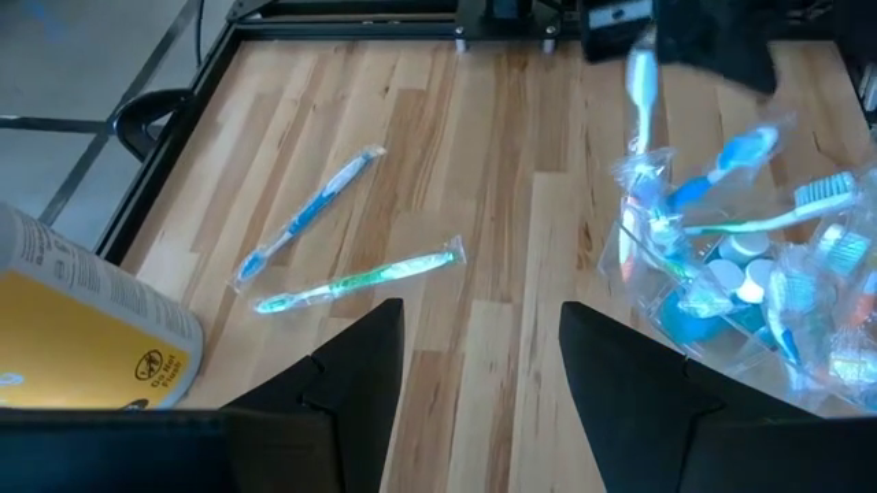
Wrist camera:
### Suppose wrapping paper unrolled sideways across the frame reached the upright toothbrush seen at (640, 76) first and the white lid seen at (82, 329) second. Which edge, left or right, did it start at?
right

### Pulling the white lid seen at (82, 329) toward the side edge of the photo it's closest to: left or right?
left

